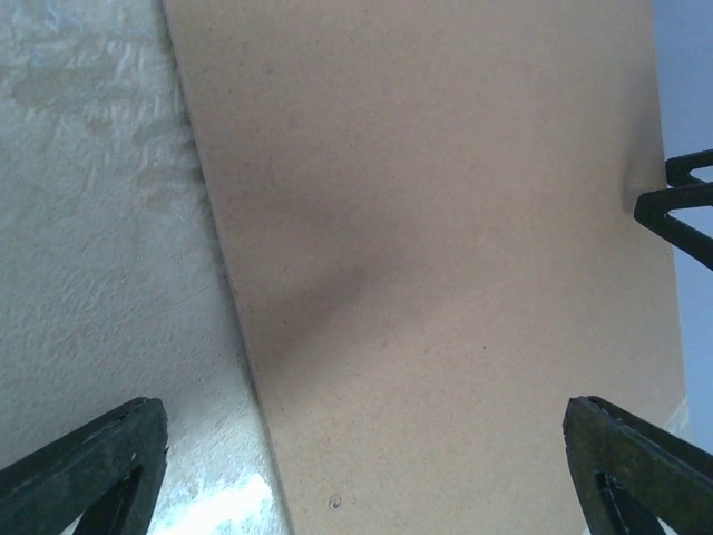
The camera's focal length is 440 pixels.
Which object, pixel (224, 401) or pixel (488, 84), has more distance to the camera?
pixel (488, 84)

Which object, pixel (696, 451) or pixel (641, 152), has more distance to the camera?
pixel (641, 152)

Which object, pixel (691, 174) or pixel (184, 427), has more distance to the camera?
pixel (691, 174)

